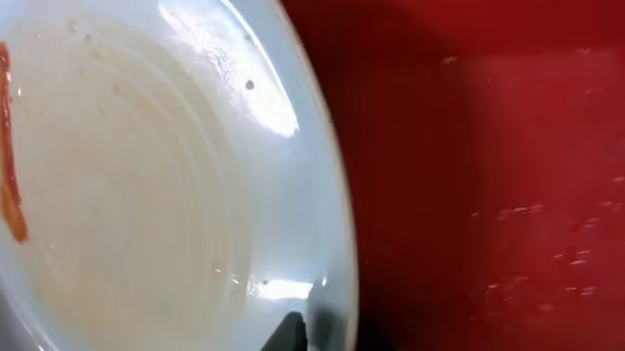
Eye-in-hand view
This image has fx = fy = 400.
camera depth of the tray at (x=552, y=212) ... 8.1 cm
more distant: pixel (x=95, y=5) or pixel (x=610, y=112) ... pixel (x=95, y=5)
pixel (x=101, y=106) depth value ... 12.2 cm
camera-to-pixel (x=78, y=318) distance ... 14.7 cm
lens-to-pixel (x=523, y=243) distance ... 8.4 cm
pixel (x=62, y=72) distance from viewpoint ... 12.6 cm
